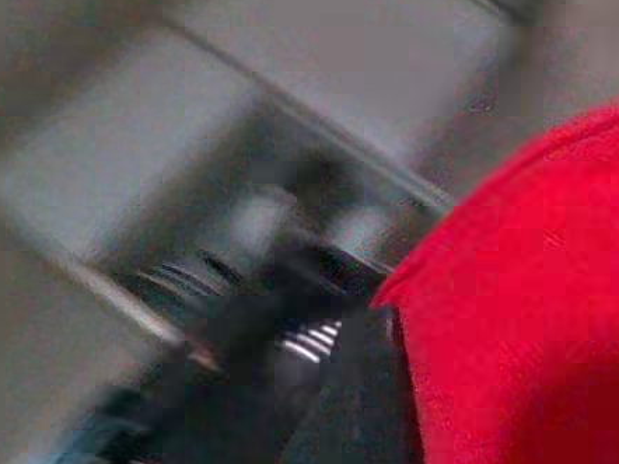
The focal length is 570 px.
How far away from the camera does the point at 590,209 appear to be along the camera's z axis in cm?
6.4

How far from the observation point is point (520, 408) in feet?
0.19

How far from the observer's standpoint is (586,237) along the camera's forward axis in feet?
0.20

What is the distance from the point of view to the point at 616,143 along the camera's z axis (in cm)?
7.0

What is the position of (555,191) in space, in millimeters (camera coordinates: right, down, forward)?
(31, -5, 70)

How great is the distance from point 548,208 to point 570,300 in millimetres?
14

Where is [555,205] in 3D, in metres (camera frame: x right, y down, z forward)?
(0.030, -0.003, 0.068)

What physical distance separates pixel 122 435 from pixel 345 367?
0.40 metres

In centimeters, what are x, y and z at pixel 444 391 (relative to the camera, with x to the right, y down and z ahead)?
(1.6, 1.9, 6.5)

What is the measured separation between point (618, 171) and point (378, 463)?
44 millimetres

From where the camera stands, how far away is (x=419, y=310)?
8.0 cm

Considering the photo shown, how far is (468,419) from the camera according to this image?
2.40 inches

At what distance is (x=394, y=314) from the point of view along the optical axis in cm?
7.8

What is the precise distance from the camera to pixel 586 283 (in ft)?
0.20

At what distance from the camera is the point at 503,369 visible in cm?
6.0
